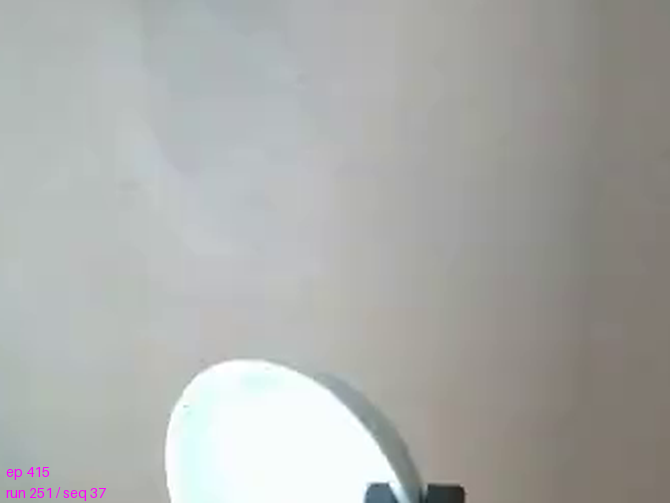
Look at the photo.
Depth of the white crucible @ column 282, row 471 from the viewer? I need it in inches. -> 7.1 inches
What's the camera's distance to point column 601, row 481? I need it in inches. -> 13.0 inches
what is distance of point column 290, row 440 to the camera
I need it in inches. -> 6.9 inches
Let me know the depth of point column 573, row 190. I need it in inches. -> 11.3 inches
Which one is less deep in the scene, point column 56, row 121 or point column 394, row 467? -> point column 394, row 467
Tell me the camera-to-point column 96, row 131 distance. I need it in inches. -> 14.6 inches
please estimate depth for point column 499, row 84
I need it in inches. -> 11.2 inches
